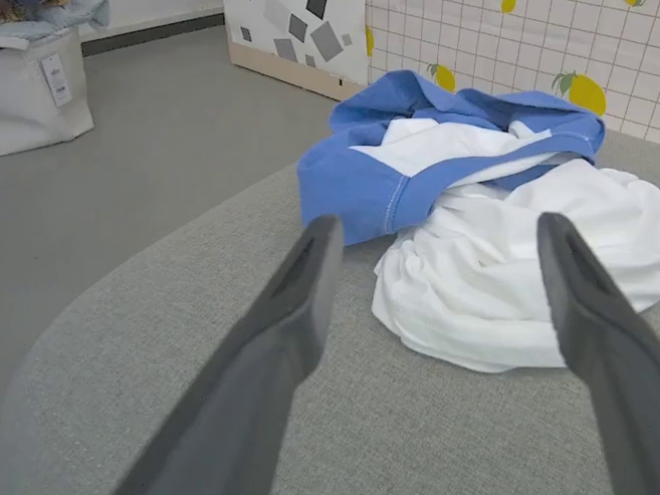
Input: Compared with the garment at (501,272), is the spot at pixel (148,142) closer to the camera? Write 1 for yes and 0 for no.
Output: 0
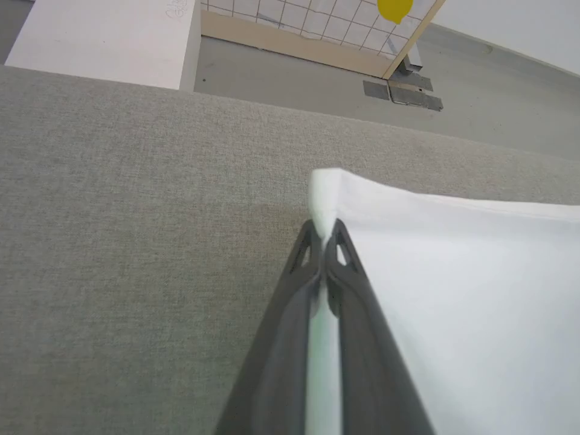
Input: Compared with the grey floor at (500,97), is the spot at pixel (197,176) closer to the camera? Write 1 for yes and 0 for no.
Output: 1
